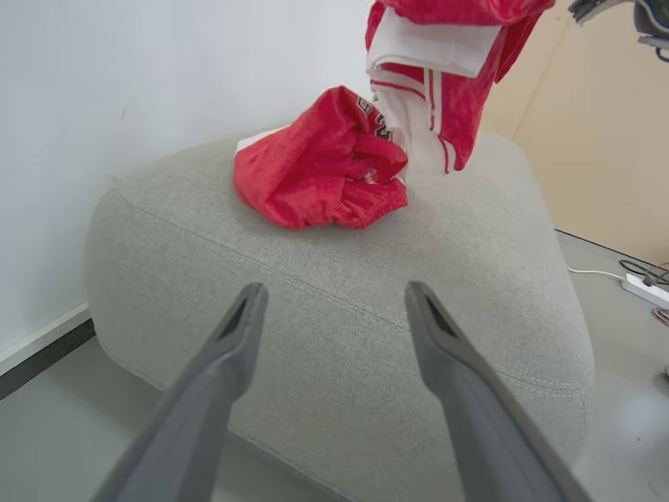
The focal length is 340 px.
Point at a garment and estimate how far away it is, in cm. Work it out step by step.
Pixel: (316, 173)
Opposite edges: (290, 125), (359, 228)
Apparent size = √((359 − 290)² + (228 − 125)²) = 124 px
Physical size ≈ 11.4 cm
Distance = focal length × physical size ÷ apparent size = 340 × 11.4 ÷ 124 = 31.3 cm
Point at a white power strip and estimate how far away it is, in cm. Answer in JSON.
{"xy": [650, 293], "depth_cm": 109.6}
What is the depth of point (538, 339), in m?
0.288
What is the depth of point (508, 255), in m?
0.357
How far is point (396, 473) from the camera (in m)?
0.304
